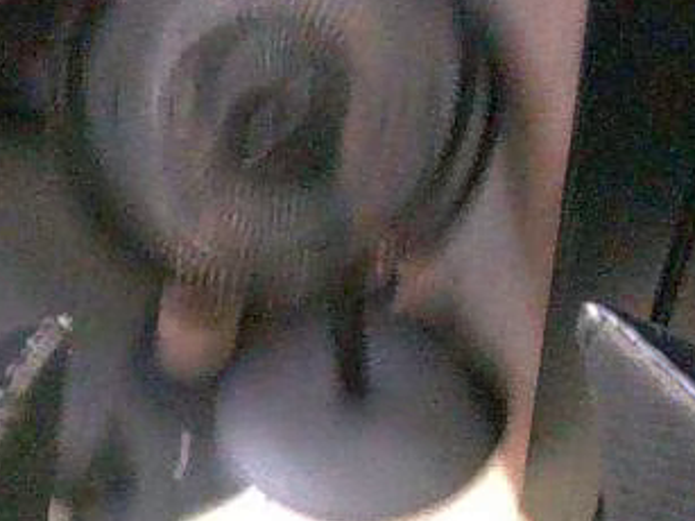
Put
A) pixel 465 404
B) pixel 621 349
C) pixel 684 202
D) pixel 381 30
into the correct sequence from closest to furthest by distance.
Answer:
pixel 621 349 < pixel 684 202 < pixel 381 30 < pixel 465 404

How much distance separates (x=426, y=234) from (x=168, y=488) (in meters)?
0.43

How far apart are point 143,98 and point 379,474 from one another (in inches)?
19.11

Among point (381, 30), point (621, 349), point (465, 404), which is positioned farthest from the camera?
point (465, 404)

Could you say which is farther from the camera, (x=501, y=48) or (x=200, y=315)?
(x=200, y=315)

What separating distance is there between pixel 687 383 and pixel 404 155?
0.71 metres

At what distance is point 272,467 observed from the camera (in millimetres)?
1009

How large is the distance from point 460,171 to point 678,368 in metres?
0.71

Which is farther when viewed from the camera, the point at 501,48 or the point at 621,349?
the point at 501,48

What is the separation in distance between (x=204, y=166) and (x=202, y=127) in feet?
0.10

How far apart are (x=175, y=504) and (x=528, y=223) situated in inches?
19.00

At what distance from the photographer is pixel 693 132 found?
1.864 ft

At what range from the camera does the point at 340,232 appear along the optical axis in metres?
0.80

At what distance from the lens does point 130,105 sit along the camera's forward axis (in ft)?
2.40

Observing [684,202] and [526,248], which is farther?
[526,248]

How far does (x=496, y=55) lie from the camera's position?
0.78m

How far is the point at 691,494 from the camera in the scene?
86 millimetres

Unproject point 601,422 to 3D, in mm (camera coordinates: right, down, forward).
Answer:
(29, 19, 110)

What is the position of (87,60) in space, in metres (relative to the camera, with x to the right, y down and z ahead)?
(-0.203, -0.155, 0.714)

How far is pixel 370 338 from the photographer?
1.12 metres

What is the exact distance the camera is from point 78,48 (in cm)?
71.1

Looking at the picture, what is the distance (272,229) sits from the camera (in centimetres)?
79.4

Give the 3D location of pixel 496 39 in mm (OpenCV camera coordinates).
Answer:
(117, -176, 777)
